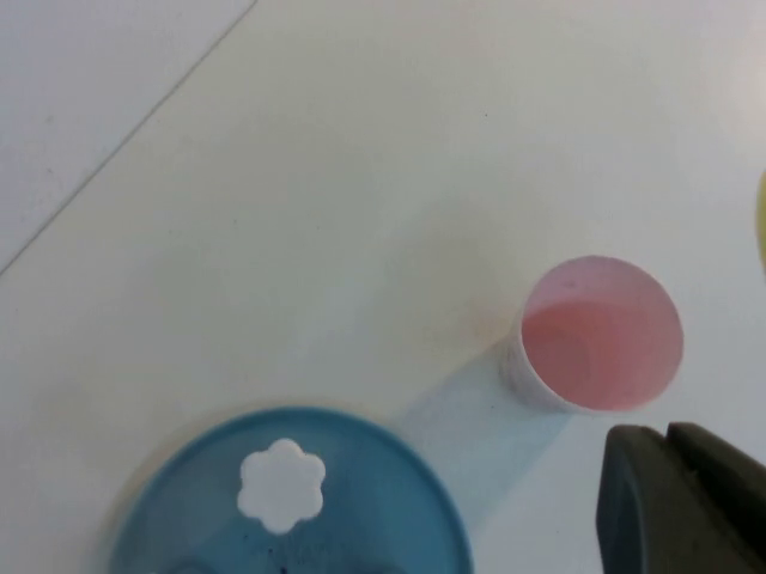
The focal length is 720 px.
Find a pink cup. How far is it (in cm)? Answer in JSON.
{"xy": [601, 336], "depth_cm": 41.0}
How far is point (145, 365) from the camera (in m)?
0.423
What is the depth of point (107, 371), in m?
0.422
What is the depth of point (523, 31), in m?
0.491
